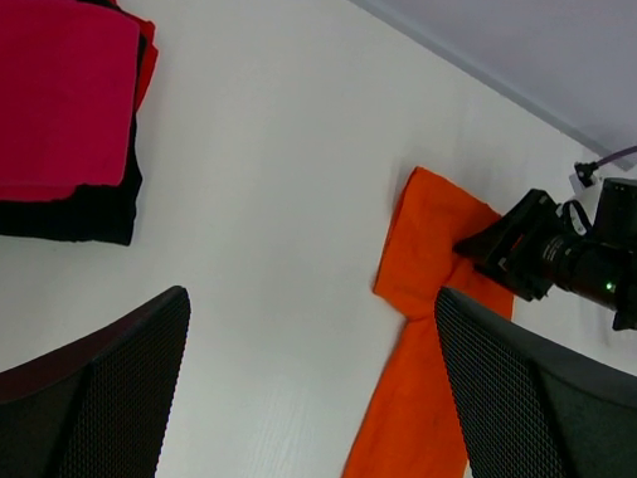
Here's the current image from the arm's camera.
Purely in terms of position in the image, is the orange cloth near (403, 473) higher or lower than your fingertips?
Lower

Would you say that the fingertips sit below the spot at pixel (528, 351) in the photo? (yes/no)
No

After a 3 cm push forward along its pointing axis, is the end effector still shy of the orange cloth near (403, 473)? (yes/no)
Yes

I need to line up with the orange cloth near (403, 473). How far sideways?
Right by 9.1 cm

